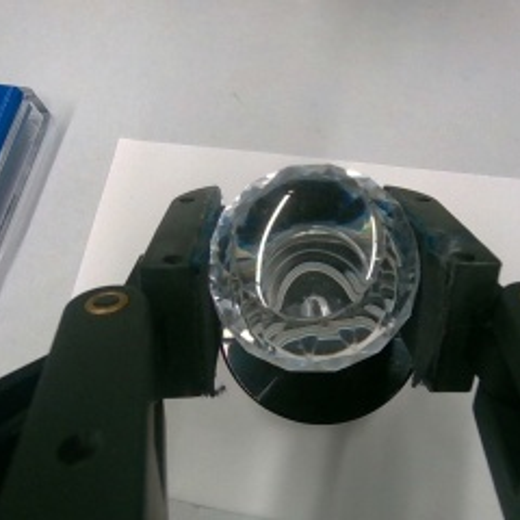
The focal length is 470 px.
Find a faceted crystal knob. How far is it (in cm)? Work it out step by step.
Location: (313, 248)
Edges: (314, 167), (314, 371)
Size in the image = 371 - 167 = 204 px
Physical size ≈ 4.3 cm
Distance = focal length × physical size / size in the image = 470 × 4.3 / 204 = 9.9 cm
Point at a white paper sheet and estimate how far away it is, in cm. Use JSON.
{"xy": [393, 464], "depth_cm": 12.0}
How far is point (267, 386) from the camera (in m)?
0.104
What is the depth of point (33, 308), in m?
0.141
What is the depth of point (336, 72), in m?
0.158
